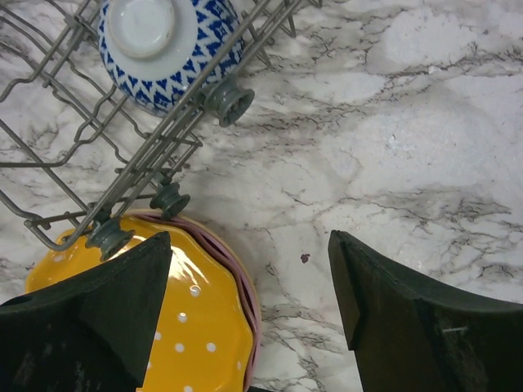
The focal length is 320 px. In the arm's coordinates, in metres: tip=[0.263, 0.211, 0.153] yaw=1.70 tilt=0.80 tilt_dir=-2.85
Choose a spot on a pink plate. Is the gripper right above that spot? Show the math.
Pink plate: pixel (234, 255)
Spot straight below the gripper: (285, 207)
Offset right in the picture ≈ -0.038 m
Offset up in the picture ≈ -0.036 m
Picture right, in the arm's axes = (cos(yaw), sin(yaw)) = (cos(1.70), sin(1.70)) = (-0.129, 0.992)
Picture up, in the arm's axes = (-sin(yaw), cos(yaw)) = (-0.992, -0.129)
Move = offset right * picture right + offset up * picture up = -0.038 * (-0.129, 0.992) + (-0.036) * (-0.992, -0.129) = (0.041, -0.033) m
New position = tip + move = (0.263, 0.211) + (0.041, -0.033) = (0.304, 0.178) m
Length of the move = sqrt(0.041^2 + (-0.033)^2) = 0.053 m
Lined up (within 0.02 m)? 0.053 >= 0.02, so no
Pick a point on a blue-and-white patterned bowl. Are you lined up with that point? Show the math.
Blue-and-white patterned bowl: pixel (168, 45)
Spot straight below the gripper: (285, 207)
Offset right in the picture ≈ -0.065 m
Offset up in the picture ≈ 0.114 m
Picture right, in the arm's axes = (cos(yaw), sin(yaw)) = (cos(1.70), sin(1.70)) = (-0.129, 0.992)
Picture up, in the arm's axes = (-sin(yaw), cos(yaw)) = (-0.992, -0.129)
Move = offset right * picture right + offset up * picture up = -0.065 * (-0.129, 0.992) + 0.114 * (-0.992, -0.129) = (-0.105, -0.079) m
New position = tip + move = (0.263, 0.211) + (-0.105, -0.079) = (0.158, 0.132) m
Length of the move = sqrt((-0.105)^2 + (-0.079)^2) = 0.131 m
Lined up (within 0.02 m)? 0.131 >= 0.02, so no
